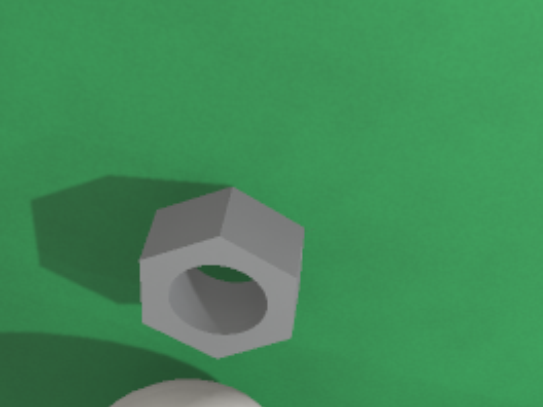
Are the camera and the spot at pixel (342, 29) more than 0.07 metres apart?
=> yes
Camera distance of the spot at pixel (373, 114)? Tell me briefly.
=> Depth: 0.164 metres.
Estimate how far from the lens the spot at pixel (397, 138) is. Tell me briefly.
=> Approximately 0.166 metres.
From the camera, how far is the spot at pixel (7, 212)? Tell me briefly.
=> Maybe 0.187 metres.
